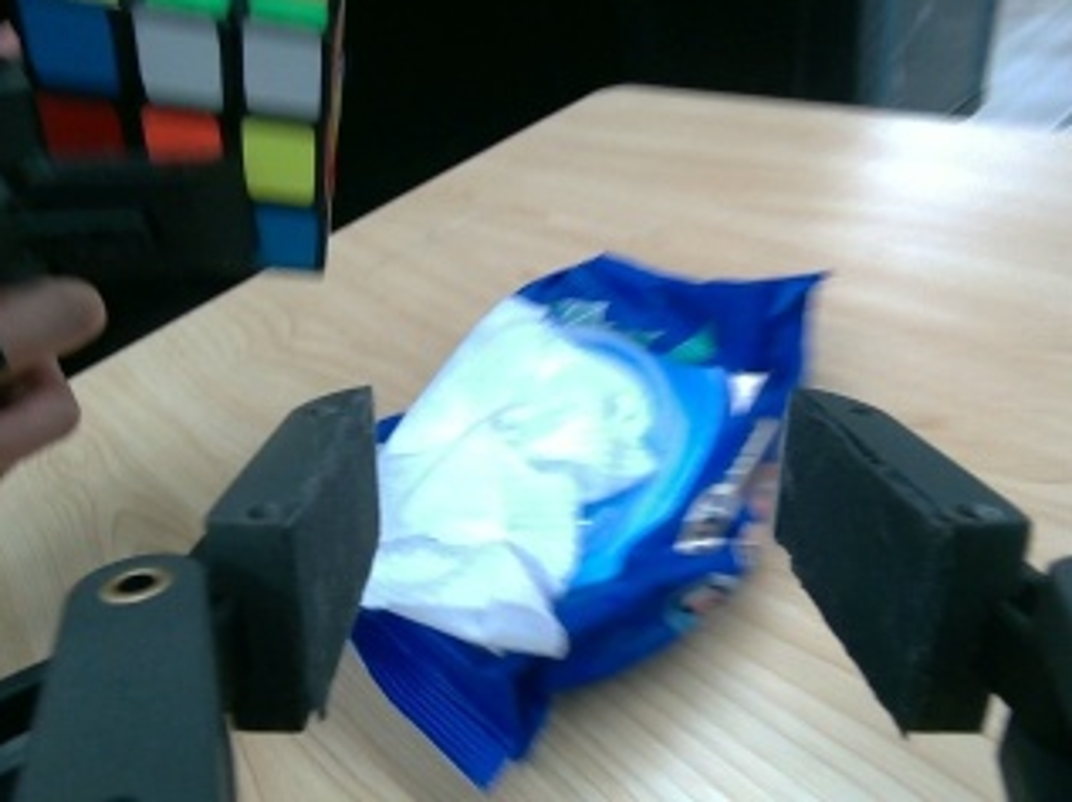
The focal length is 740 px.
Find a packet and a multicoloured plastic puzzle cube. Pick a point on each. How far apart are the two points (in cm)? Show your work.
Packet: pixel (576, 448), depth: about 23.0 cm
Multicoloured plastic puzzle cube: pixel (184, 76), depth: about 15.1 cm
Gap across the image: about 12.0 cm
Depth gap = 23.0 - 15.1 = 7.9 cm
Straight-line distance = sqrt(gap across the image^2 + depth gap^2) = sqrt(12.0^2 + 7.9^2) = 14.4 cm
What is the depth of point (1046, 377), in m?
0.26
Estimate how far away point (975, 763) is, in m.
0.17
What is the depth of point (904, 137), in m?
0.42
